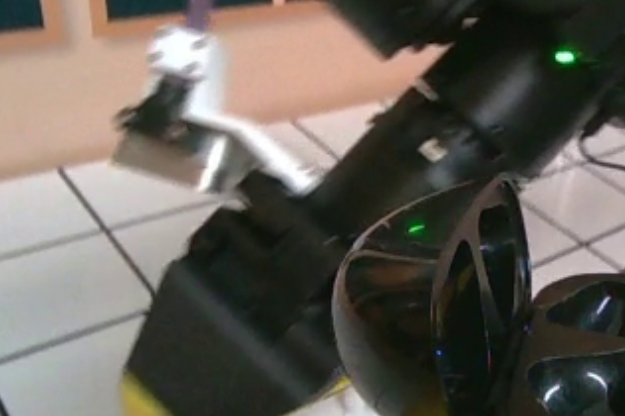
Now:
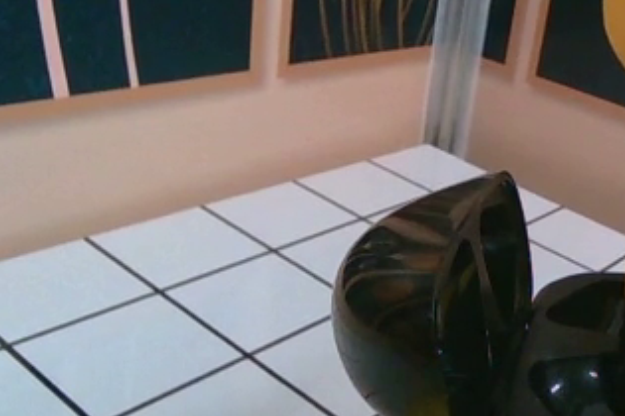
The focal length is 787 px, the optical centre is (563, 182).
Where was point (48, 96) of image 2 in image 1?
[269, 2]
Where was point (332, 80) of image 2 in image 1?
hidden
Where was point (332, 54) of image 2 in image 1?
out of view
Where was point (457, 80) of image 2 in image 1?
hidden
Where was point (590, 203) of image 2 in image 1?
out of view
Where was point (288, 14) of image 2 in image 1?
out of view
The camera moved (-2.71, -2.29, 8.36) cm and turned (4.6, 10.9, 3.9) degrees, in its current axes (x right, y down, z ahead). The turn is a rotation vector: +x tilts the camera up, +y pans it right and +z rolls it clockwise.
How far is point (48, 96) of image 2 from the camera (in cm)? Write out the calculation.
In image 1: (269, 2)
Lens distortion: too large to triangulate
Estimated depth ~ 55.9 cm
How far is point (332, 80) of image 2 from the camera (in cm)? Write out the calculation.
In image 1: hidden, so can't triangulate
Estimated depth ~ 79.2 cm
